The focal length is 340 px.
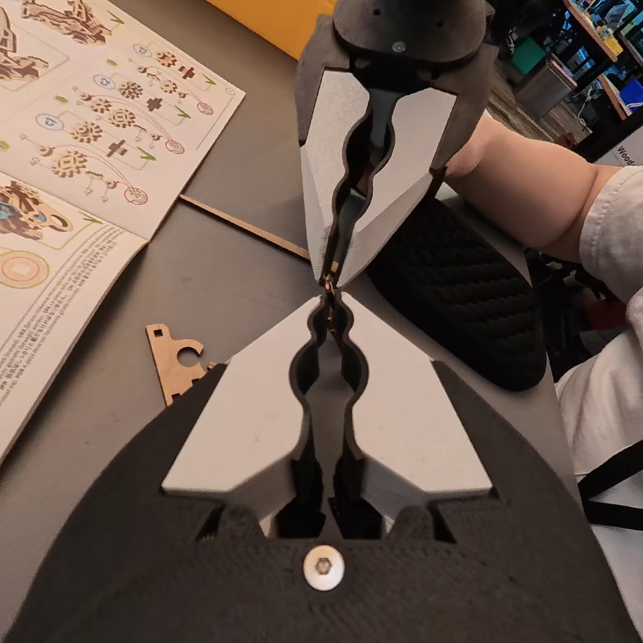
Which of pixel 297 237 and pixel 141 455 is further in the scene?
pixel 297 237

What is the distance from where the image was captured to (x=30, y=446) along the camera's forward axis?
0.118 metres

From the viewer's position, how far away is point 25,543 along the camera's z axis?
10.7cm

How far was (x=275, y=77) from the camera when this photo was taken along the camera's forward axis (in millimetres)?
283

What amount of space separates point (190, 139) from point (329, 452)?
0.195 metres

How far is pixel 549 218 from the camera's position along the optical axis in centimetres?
34.1

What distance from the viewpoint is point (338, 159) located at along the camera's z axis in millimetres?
156

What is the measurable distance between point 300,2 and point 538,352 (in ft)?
1.082

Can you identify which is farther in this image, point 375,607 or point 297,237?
point 297,237

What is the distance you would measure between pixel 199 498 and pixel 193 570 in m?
0.015

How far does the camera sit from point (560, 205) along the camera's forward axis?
0.333m

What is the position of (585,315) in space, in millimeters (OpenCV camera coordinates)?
(1454, -24, 1832)

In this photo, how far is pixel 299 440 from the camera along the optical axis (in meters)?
0.073

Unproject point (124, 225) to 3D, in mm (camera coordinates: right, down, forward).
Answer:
(-91, -44, 166)

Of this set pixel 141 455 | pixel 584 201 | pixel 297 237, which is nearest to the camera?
pixel 141 455

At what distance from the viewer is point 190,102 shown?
0.223 metres

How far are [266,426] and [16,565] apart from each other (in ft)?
0.318

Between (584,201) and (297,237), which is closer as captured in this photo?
(297,237)

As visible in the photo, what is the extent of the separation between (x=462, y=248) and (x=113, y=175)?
0.239 meters

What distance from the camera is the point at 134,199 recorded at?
172mm

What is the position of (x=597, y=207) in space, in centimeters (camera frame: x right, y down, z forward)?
(26.9, -11.0, 32.6)

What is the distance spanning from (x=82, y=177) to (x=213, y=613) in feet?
0.609

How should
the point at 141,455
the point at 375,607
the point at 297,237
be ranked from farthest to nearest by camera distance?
the point at 297,237, the point at 141,455, the point at 375,607
